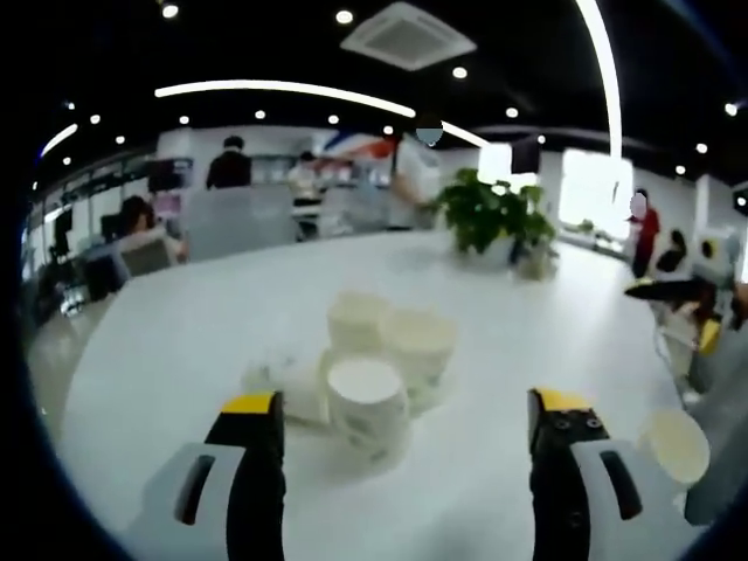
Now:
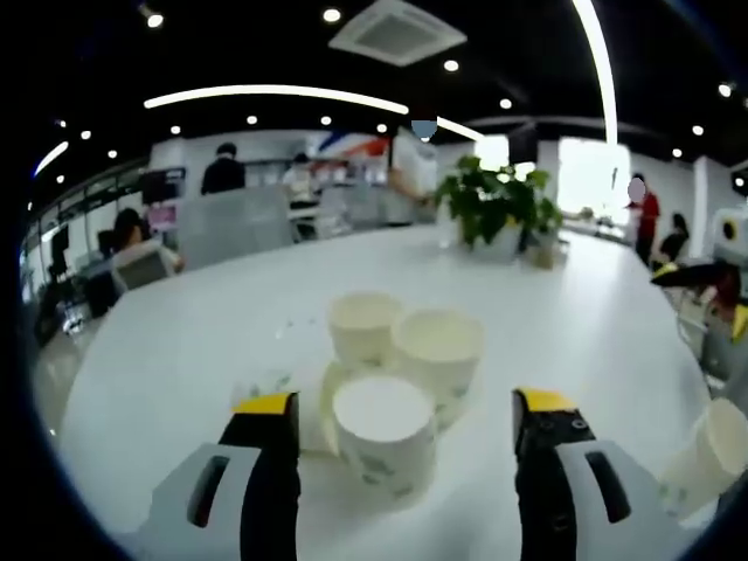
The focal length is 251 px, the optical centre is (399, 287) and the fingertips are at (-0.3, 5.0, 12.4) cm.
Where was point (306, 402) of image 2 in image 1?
[304, 381]
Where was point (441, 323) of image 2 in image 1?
[423, 321]
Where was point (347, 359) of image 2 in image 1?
[341, 347]
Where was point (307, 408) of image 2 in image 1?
[305, 385]
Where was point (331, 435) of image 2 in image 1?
[324, 408]
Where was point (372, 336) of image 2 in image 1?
[363, 328]
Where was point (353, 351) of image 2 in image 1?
[347, 341]
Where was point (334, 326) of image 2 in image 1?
[330, 317]
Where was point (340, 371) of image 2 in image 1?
[334, 354]
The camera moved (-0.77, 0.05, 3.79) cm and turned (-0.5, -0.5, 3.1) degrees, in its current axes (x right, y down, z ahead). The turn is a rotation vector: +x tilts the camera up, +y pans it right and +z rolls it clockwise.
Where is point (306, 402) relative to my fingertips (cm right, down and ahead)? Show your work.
Same point in image 1: (304, 381)
Lens distortion: too large to triangulate
Depth by eye ≈ 14.1 cm
Right of the camera ≈ -6.0 cm
Down from the camera ≈ 7.4 cm
Offset = (right, down, depth) − fingertips = (-6.0, 7.4, 14.1) − (-0.3, 5.0, 12.4) = (-5.7, 2.4, 1.7) cm
Between the fingers? no
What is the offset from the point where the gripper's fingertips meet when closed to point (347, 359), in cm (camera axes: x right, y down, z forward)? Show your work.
Same point in image 1: (341, 347)
Lens distortion: small
With the camera's turn undone = (341, 347) rotated by (0.5, 0.5, -3.1) degrees = (347, 348)
Disparity in y = 348 − 359 = -11 px
Pixels from centre = 348 − 287 = 61 px
Depth = (focal length × move down − pixels from centre × move ahead) ÷ disparity = (251 × 0.05 − 61 × 3.79) ÷ (-11) = (12.55 − 231.19) ÷ (-11) = -218.64 ÷ (-11) = 19.9 cm
Right of the camera ≈ -4.3 cm
Down from the camera ≈ 6.0 cm
Offset = (right, down, depth) − fingertips = (-4.3, 6.0, 19.9) − (-0.3, 5.0, 12.4) = (-4.0, 1.0, 7.5) cm
Between the fingers? no
